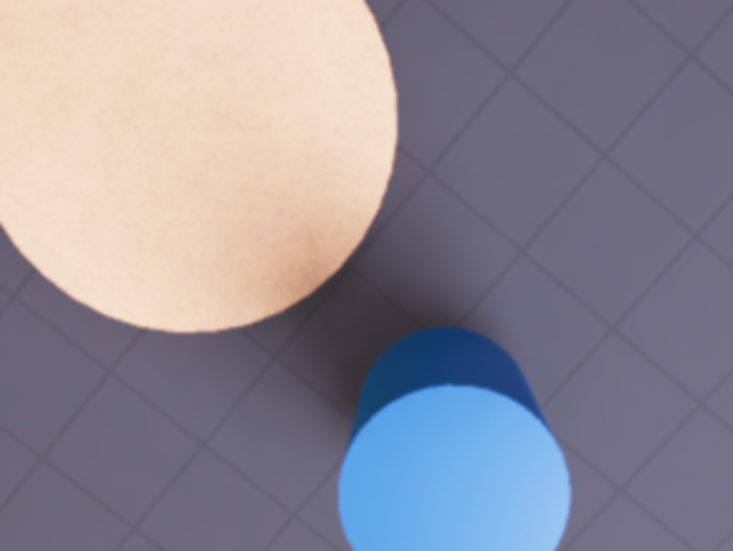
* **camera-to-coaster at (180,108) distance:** 20.8 cm
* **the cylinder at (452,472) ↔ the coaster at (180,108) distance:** 10.2 cm
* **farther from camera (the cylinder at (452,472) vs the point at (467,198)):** the point at (467,198)
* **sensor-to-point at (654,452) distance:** 21.6 cm
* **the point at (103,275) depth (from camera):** 21.4 cm
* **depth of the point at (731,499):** 21.7 cm
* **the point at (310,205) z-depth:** 21.0 cm
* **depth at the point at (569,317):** 21.3 cm
